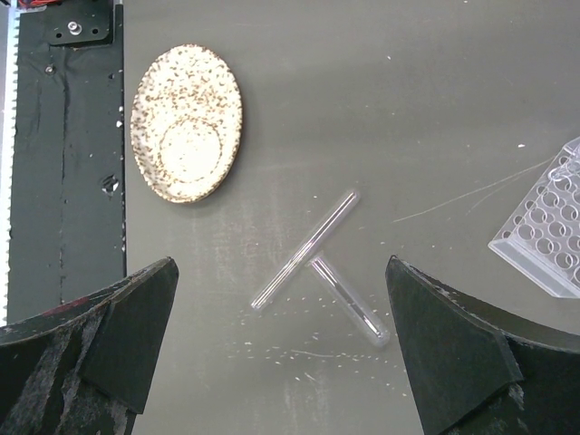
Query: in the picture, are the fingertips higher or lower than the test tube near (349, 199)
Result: Lower
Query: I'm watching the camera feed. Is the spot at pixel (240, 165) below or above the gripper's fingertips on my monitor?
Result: Above
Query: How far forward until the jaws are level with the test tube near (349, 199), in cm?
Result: 15.9 cm
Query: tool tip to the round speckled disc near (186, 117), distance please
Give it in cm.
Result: 27.0 cm
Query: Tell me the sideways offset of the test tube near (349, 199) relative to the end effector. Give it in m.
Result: Right by 0.063 m
